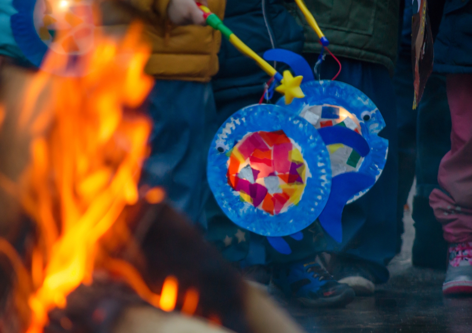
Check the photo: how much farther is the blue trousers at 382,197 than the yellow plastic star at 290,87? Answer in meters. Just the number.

0.26

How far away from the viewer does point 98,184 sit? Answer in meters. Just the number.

0.90

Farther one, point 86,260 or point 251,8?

point 251,8

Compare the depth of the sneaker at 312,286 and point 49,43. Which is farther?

sneaker at 312,286

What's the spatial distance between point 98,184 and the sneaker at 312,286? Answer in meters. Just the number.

0.60

